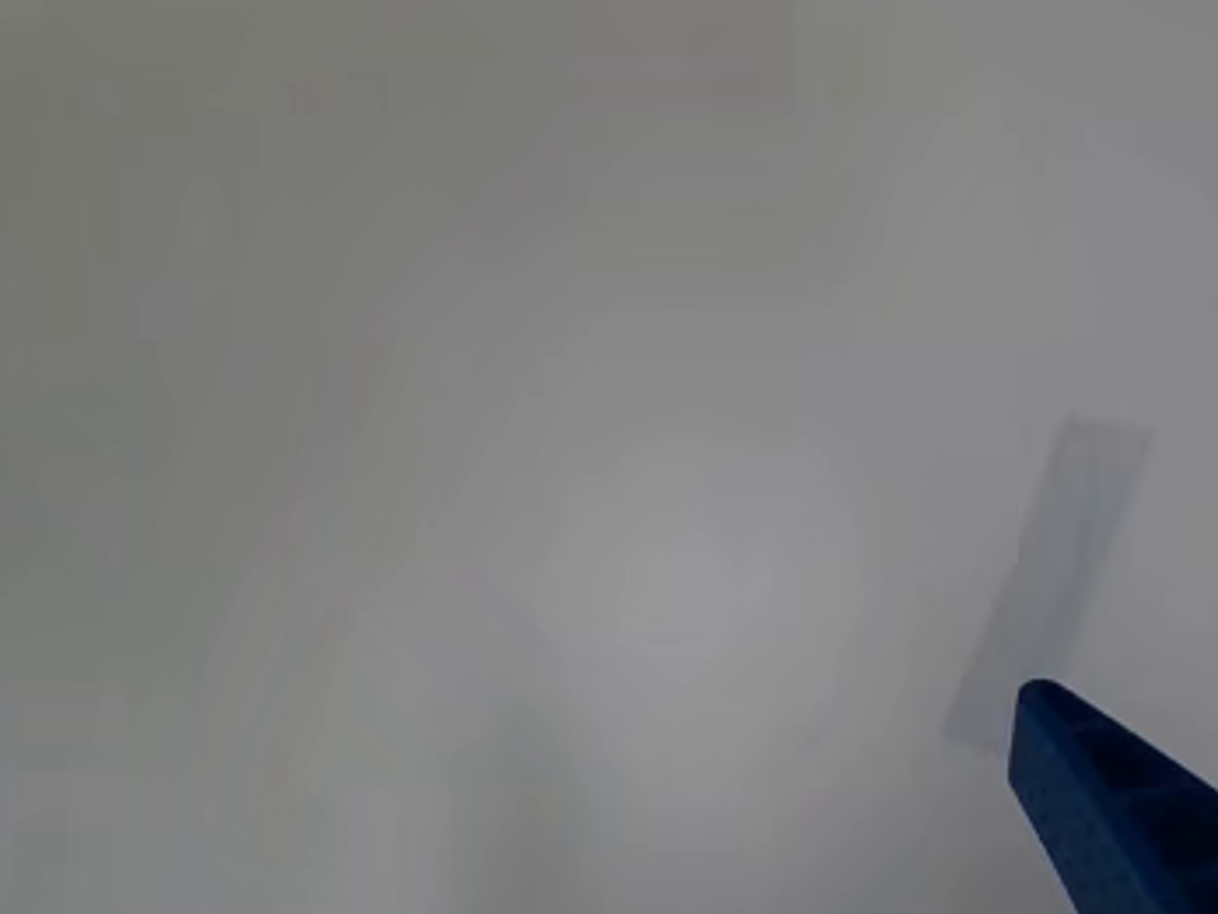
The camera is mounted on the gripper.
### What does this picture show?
A mostly bare, pale gray surface with a faint grayish strip on the right and a dark blue gripper finger in the lower right corner.

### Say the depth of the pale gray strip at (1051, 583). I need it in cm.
31.8 centimeters

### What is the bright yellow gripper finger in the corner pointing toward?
The gripper finger is dark blue, not yellow, and it points up and to the left.

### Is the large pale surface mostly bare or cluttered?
Mostly bare

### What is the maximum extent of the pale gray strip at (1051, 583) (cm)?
8.3 centimeters

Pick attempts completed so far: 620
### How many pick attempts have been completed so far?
620 pick attempts

